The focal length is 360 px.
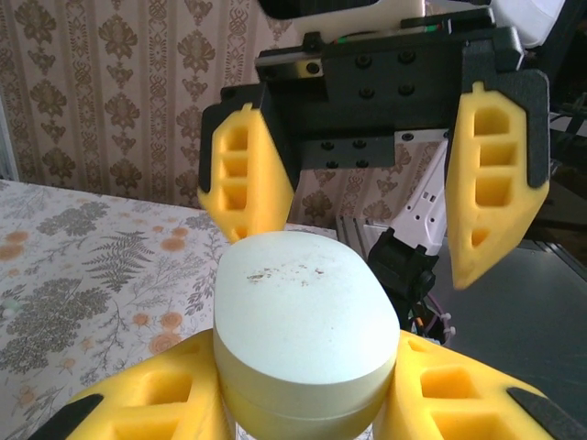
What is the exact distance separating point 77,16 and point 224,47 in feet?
0.85

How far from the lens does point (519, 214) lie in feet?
0.36

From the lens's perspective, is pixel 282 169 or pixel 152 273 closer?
pixel 282 169

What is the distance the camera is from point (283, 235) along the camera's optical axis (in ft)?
0.32

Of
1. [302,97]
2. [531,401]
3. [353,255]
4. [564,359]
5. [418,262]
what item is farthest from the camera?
[564,359]

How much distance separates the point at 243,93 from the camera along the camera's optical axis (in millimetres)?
146

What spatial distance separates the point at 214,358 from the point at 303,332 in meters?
0.02

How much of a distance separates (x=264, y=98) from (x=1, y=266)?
55.9 cm

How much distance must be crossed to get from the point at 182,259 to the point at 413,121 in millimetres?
508

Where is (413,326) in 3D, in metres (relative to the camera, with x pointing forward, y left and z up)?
(0.556, -0.182, -0.166)

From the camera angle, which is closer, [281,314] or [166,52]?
[281,314]

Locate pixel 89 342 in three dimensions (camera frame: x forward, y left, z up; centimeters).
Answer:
(42.8, 25.1, -14.8)

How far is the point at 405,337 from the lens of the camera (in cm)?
8.1

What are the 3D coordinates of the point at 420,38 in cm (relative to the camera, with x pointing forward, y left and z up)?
(13.2, -4.6, 6.8)

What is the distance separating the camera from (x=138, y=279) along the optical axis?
1.756 ft

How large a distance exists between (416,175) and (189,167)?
0.49m

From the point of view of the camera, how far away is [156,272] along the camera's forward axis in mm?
556

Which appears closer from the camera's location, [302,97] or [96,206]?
[302,97]

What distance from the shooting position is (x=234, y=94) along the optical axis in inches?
5.94

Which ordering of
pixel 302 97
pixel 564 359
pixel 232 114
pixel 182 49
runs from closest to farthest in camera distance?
pixel 232 114, pixel 302 97, pixel 564 359, pixel 182 49

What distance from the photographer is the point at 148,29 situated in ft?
2.08

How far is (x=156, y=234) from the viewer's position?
641 millimetres

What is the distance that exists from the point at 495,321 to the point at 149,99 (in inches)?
29.55
